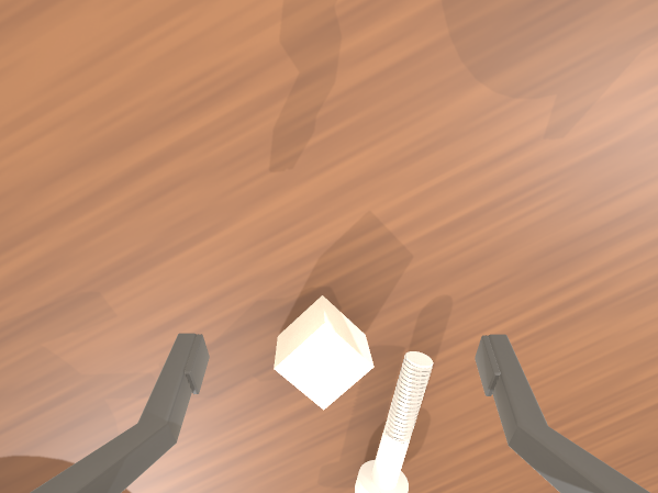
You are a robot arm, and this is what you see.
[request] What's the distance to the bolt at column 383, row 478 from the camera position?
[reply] Approx. 18.4cm
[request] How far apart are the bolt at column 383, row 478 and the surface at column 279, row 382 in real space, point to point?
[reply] Approx. 6.1cm
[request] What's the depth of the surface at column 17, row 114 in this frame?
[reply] Approx. 15.0cm
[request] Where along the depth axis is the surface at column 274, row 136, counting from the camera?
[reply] Approx. 15.6cm
